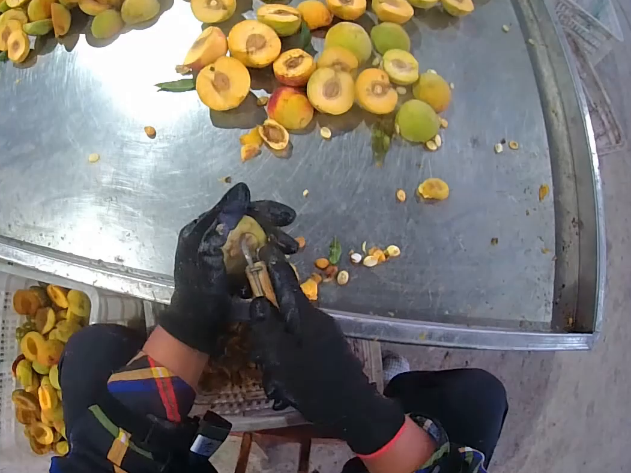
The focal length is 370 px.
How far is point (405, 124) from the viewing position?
18.00 inches

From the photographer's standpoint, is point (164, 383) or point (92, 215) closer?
point (164, 383)

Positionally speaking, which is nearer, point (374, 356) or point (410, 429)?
point (410, 429)

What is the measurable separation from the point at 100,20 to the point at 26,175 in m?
0.29

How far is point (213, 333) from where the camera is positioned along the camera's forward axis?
1.010 ft

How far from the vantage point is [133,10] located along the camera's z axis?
455 millimetres

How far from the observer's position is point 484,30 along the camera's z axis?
1.760 feet

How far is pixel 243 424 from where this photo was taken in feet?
1.67

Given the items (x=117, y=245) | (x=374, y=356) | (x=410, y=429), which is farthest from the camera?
(x=374, y=356)

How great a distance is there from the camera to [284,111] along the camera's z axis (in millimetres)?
444

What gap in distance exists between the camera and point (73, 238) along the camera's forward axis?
413mm

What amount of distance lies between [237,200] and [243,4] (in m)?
0.40

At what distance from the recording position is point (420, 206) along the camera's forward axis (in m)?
0.46

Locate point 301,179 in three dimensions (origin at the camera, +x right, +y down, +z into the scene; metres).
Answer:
(-0.016, -0.069, 0.452)

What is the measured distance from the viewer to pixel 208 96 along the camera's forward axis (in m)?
0.43

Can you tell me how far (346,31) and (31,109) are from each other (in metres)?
0.52

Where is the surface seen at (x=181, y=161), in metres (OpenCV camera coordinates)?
(-0.170, -0.097, 0.444)

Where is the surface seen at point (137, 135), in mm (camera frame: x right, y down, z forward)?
(-239, -139, 448)

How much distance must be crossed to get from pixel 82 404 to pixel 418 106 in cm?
51.6

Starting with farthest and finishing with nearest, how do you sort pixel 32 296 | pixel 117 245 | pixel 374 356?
pixel 32 296, pixel 374 356, pixel 117 245

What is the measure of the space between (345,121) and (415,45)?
0.19 meters

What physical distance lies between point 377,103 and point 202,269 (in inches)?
12.26
